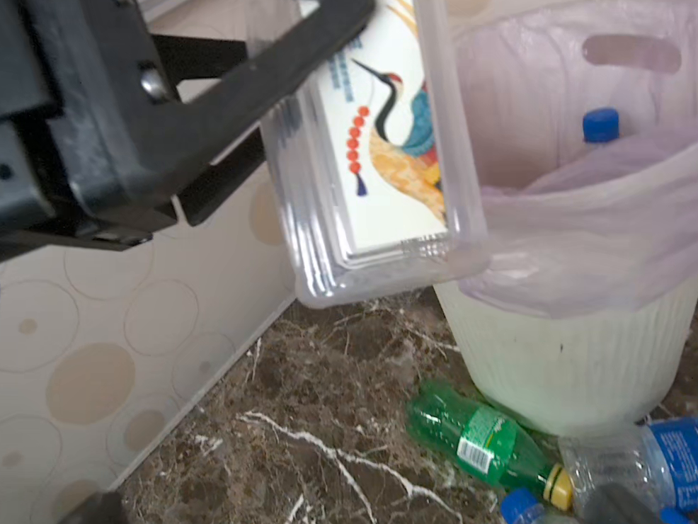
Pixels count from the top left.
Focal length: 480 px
**To get to the green bottle, must the white ribbed bin seen at (581,374) move right or left in the picture?**
Left.

**Is 6 inches of forward travel enough to carry the fingertips beyond the point where they line up with the white ribbed bin seen at (581,374)? (Y/N)**
N.

**Would the gripper fingertips overshoot the green bottle given a forward move of 25 inches? (Y/N)**
Y.

